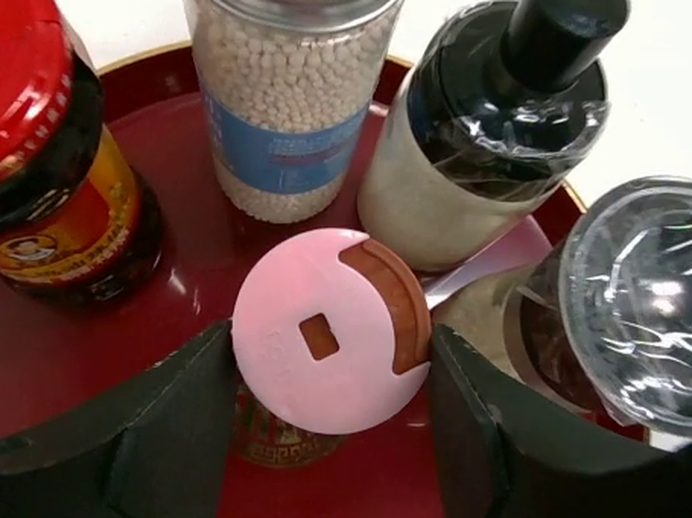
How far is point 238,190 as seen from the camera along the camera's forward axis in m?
0.241

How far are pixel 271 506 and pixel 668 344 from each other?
16.6 centimetres

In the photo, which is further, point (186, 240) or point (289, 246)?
point (186, 240)

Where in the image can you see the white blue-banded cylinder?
(292,81)

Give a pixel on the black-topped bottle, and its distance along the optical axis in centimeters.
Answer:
(511, 96), 16.3 centimeters

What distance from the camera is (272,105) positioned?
6.60 inches

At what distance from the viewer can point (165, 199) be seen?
0.856 ft

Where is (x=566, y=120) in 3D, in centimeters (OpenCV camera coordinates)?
(6.3, -3.9, 16.8)

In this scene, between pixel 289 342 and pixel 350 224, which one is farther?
pixel 350 224

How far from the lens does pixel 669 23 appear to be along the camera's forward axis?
331mm

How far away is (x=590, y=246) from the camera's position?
0.448 feet

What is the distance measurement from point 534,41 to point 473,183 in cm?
4.5

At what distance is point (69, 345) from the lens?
9.46 inches

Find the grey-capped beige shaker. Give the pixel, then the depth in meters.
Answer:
[666, 301], 0.134 meters

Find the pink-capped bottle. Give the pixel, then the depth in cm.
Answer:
[330, 331], 13.3 cm

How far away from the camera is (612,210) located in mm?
140

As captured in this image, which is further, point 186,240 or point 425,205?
point 186,240

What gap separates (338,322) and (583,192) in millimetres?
207

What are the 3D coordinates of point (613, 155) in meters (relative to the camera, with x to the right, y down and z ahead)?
(0.138, -0.053, 0.303)

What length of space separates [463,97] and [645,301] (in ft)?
0.237

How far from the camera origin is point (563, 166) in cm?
17.1
